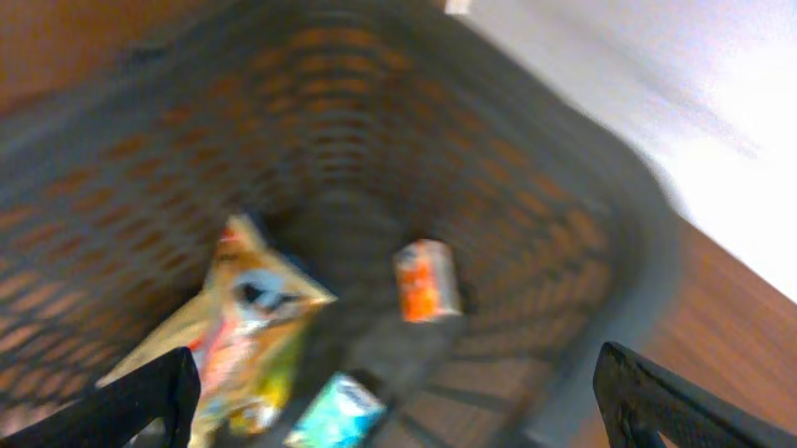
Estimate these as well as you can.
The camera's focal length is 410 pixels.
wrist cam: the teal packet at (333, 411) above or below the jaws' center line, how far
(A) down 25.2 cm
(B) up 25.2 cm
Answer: A
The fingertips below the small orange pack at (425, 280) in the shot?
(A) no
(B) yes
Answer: B
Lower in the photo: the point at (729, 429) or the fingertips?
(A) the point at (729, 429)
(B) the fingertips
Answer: A
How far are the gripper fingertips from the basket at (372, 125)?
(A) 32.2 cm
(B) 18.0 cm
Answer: A
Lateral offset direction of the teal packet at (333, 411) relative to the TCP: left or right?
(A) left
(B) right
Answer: A
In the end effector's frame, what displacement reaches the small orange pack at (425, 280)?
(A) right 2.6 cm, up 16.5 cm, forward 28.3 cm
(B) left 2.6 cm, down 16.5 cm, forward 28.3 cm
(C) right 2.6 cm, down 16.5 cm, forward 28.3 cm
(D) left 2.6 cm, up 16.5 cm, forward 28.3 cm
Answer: C
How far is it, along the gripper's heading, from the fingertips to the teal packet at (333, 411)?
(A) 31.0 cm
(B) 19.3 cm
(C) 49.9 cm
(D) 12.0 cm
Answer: B
